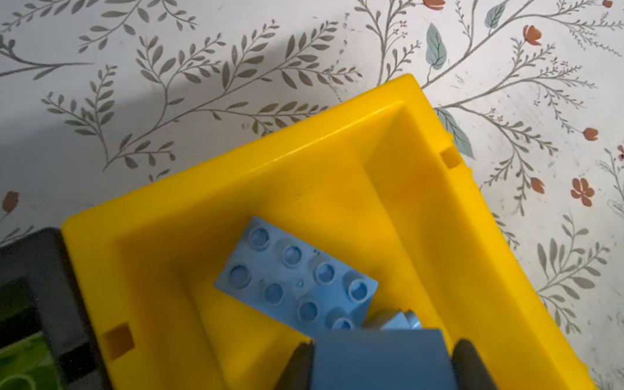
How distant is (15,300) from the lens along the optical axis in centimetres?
13.5

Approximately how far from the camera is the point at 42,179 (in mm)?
202

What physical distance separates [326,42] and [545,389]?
0.618ft

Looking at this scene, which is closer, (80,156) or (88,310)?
(88,310)

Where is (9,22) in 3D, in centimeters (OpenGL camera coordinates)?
(-14.8, 8.2, -21.6)

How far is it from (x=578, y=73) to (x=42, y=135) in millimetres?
310

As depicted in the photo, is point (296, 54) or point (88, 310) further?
point (296, 54)

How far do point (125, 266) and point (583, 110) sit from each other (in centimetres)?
26.3

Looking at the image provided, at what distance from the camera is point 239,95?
0.217 metres

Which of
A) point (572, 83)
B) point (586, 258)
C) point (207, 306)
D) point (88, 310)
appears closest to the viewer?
point (88, 310)

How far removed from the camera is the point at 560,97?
232 millimetres

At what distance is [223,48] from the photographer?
0.221 meters

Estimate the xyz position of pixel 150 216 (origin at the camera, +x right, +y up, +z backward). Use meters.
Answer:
(-0.045, -0.005, -0.125)

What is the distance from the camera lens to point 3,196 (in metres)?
0.200

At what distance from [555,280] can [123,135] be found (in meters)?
0.237

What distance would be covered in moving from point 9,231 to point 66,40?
0.090m

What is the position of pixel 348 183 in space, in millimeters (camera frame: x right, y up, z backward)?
(20, 6, -206)

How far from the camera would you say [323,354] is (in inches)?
3.61

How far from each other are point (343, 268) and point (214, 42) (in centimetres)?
13.7

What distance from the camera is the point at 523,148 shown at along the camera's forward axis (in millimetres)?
222

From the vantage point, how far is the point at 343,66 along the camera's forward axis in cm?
22.4

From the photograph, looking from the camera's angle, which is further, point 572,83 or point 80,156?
point 572,83

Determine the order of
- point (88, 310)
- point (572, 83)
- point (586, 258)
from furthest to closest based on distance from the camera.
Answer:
1. point (572, 83)
2. point (586, 258)
3. point (88, 310)
